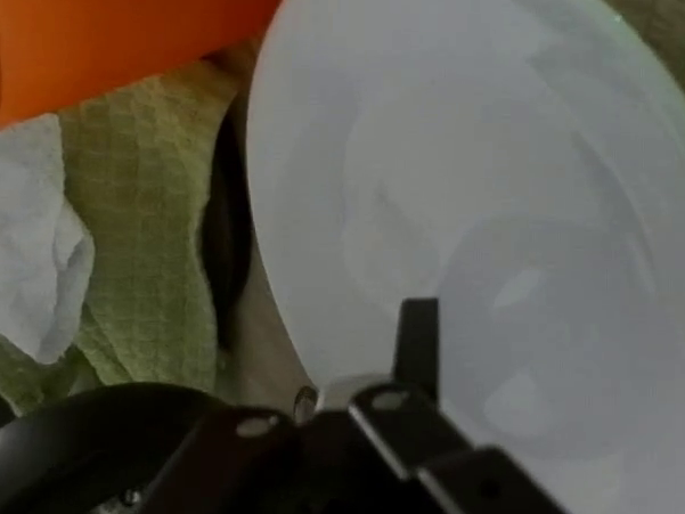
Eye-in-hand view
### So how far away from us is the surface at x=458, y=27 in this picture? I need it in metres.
0.187 m

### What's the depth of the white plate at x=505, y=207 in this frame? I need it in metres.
0.202 m

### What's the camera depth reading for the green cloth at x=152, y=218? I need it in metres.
0.315 m

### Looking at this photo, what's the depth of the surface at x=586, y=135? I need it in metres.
0.174 m

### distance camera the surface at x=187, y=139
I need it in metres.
0.277 m

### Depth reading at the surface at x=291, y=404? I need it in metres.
0.333 m

